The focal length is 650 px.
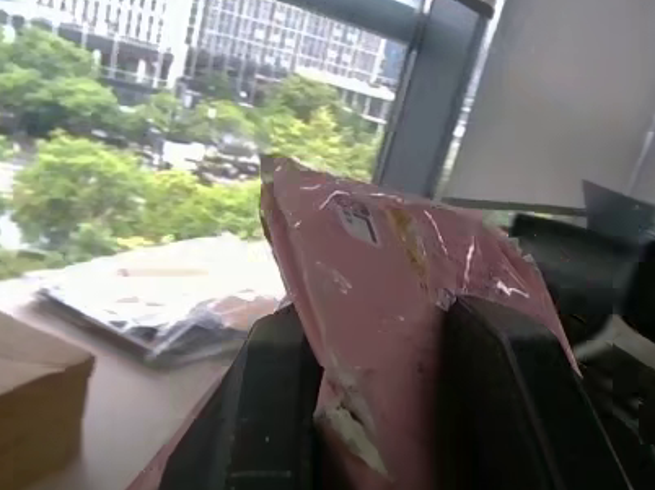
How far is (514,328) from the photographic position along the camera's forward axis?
2.90 inches

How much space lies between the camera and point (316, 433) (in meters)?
0.069

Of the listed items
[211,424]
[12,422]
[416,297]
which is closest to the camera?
[211,424]

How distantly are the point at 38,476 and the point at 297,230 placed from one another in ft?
1.337

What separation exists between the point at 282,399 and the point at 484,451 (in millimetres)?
23

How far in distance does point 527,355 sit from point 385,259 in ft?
0.093

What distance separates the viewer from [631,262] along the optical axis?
0.200 meters

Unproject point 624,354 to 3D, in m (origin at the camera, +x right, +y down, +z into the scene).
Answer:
(0.098, 0.036, 0.209)

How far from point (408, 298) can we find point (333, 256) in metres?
0.012

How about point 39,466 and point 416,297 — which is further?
point 39,466

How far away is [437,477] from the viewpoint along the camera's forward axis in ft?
0.225

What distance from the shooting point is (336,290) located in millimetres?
80

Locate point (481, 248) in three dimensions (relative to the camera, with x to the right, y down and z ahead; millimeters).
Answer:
(26, 1, 109)

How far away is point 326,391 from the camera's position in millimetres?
69

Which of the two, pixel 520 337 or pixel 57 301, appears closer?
pixel 520 337

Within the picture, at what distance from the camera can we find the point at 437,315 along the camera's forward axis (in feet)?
0.288

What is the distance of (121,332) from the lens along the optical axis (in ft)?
1.968
